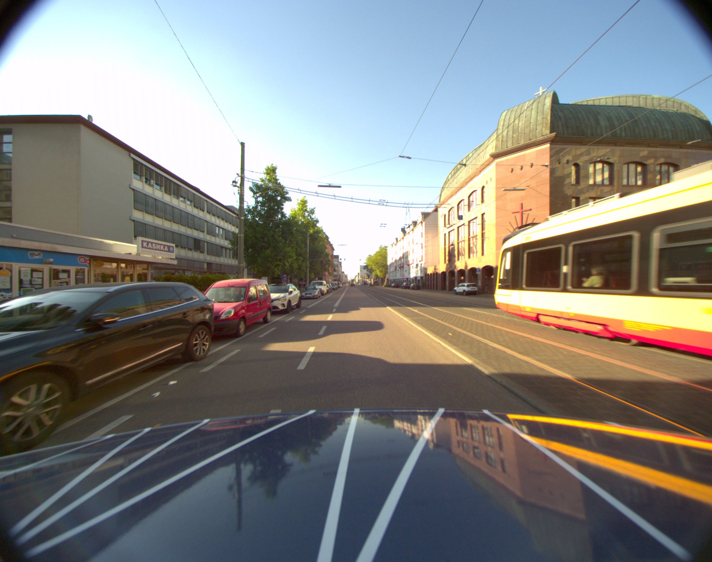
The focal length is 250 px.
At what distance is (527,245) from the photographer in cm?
824

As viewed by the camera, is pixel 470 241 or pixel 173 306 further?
pixel 470 241

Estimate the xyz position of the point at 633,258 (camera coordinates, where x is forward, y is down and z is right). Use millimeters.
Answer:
(7347, -754, 8096)

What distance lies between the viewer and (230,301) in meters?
9.29

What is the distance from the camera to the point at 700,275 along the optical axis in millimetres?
4061

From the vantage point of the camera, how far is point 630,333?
16.7 feet

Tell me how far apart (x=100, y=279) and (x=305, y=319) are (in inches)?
479

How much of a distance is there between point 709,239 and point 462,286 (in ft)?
98.8

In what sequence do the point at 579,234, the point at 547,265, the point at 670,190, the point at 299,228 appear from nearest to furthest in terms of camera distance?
1. the point at 670,190
2. the point at 579,234
3. the point at 547,265
4. the point at 299,228

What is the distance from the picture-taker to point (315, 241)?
45966mm

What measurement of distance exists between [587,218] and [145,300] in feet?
31.4

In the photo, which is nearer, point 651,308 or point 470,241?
point 651,308

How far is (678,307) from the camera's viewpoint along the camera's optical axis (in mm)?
4320

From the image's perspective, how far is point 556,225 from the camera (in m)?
6.98

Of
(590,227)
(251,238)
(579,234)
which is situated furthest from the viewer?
(251,238)

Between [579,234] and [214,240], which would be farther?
[214,240]

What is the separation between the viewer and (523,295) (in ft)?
27.4

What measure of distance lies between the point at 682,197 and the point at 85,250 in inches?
853

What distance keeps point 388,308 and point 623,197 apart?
10.4m

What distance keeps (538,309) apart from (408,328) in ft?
12.9

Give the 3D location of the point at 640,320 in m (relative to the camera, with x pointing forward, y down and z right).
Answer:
(4.91, 0.72, 5.56)

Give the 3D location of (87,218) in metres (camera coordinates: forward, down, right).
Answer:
(21.91, -5.76, -23.68)

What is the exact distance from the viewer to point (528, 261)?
27.2ft
